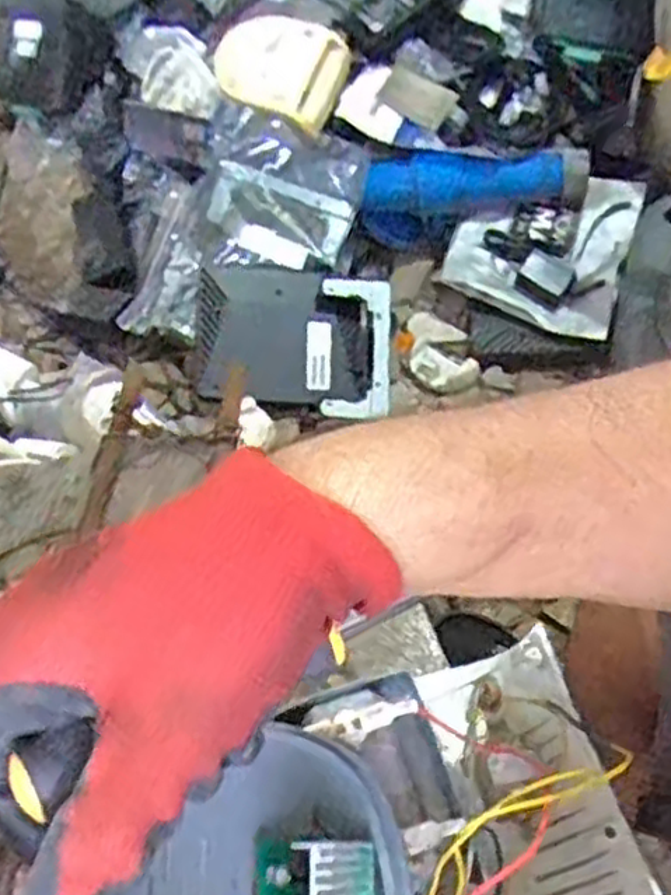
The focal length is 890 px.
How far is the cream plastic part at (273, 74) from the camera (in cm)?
101.1
